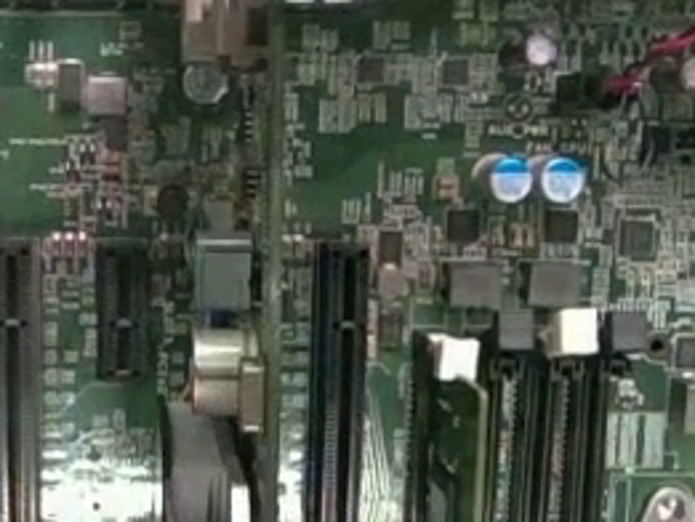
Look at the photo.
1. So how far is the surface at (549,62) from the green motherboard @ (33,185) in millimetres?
96 millimetres
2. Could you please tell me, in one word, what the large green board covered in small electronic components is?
Motherboard
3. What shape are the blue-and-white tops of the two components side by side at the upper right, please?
Round, like discs
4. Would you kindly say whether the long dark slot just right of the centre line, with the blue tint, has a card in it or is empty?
The long dark slot looks empty, with no card in it.
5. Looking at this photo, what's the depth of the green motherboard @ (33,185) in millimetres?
189 millimetres
